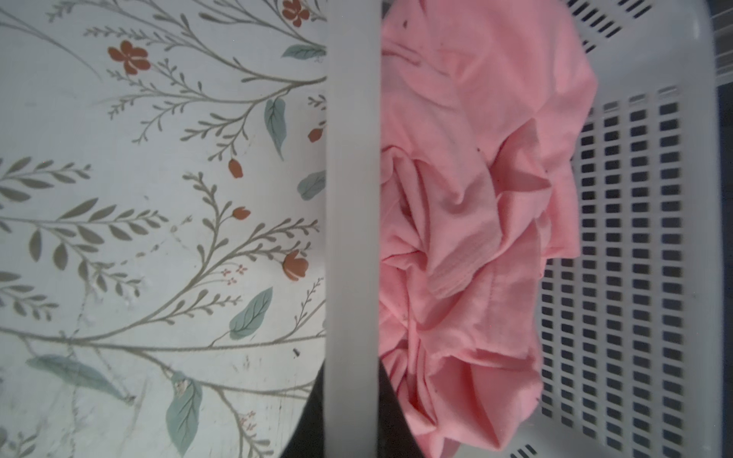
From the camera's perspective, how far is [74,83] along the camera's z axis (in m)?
0.116

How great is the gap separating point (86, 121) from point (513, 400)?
0.249 metres

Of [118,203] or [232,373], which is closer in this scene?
[118,203]

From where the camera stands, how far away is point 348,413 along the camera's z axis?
2.35 inches

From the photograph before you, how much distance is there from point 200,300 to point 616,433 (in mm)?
308

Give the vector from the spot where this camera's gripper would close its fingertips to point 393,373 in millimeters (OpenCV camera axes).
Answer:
(25, 36, 65)

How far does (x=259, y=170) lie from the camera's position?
0.149 meters

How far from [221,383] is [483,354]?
148 mm

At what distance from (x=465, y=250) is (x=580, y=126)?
14.2cm

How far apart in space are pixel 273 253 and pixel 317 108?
89mm

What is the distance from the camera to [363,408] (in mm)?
60

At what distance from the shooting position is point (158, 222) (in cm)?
12.9

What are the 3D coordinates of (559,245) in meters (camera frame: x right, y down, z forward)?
(0.162, 0.016, 0.203)

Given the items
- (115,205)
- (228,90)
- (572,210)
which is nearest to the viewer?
(115,205)

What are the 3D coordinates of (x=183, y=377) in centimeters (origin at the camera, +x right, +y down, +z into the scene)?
(-8.8, 7.5, 13.3)

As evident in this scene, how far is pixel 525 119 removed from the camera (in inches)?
6.77

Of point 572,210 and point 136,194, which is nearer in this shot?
point 136,194

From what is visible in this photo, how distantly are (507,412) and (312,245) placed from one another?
138 mm

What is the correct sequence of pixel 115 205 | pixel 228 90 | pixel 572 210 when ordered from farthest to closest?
pixel 572 210, pixel 228 90, pixel 115 205

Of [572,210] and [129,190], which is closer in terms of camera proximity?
[129,190]

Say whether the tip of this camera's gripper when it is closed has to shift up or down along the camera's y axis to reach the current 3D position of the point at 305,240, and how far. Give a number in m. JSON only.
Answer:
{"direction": "up", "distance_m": 0.041}

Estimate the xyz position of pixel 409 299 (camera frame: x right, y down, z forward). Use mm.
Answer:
(33, 43, 156)

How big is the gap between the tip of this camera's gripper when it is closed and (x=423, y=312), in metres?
0.070

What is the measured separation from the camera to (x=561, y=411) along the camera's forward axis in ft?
0.729

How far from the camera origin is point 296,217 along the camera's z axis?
0.158 metres

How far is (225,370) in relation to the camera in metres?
0.141

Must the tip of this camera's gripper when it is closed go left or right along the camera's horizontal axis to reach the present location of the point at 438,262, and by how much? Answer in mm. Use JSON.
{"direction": "right", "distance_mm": 47}
